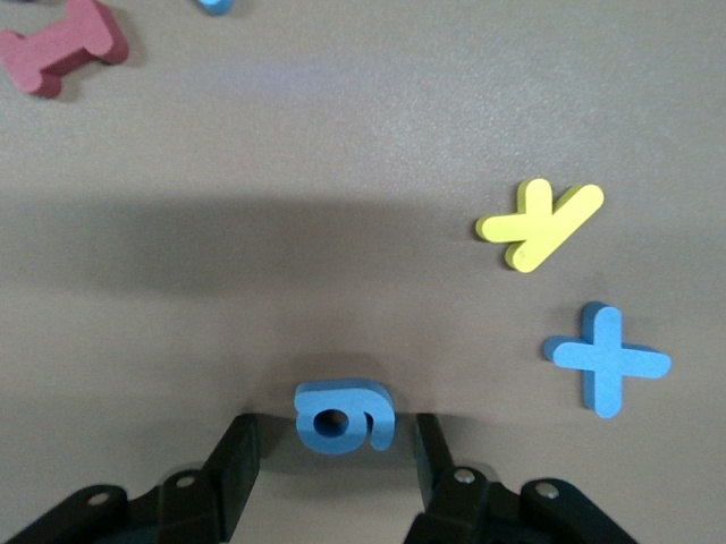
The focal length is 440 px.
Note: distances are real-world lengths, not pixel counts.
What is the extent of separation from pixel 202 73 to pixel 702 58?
14.7cm

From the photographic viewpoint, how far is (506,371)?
0.480 feet

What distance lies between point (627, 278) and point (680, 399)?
48 millimetres

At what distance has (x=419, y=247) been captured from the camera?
0.14 m

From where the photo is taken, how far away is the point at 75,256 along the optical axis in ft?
0.46

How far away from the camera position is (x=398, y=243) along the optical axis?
0.453ft

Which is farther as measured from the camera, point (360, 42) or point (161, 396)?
point (161, 396)

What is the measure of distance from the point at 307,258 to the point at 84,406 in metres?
0.09

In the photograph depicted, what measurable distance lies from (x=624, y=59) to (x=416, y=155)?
0.218 ft

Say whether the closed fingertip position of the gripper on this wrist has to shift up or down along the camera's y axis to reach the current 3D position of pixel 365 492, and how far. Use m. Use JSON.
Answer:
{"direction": "down", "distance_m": 0.018}

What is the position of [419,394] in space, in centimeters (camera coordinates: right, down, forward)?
(1.8, 4.1, 14.8)

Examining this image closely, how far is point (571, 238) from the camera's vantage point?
0.14 m

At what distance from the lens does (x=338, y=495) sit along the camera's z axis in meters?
0.16

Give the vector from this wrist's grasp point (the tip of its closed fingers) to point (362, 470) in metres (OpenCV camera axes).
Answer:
(0.010, 0.010, -0.010)

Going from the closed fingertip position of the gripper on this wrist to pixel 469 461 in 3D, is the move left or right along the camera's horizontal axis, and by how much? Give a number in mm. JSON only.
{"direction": "right", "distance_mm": 47}

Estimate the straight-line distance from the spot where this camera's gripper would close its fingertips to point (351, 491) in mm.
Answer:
20

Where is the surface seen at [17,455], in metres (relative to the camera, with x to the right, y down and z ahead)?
(-0.122, 0.064, 0.152)

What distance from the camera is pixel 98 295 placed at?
0.463ft

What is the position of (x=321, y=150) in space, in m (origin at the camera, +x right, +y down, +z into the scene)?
(-0.013, -0.037, 0.133)

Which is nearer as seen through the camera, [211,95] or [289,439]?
[211,95]

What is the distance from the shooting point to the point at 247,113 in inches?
5.14

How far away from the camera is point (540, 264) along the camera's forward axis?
0.14m

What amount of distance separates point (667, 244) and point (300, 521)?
6.17 inches

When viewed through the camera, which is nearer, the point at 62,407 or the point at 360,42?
the point at 360,42

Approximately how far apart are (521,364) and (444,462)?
0.04 m
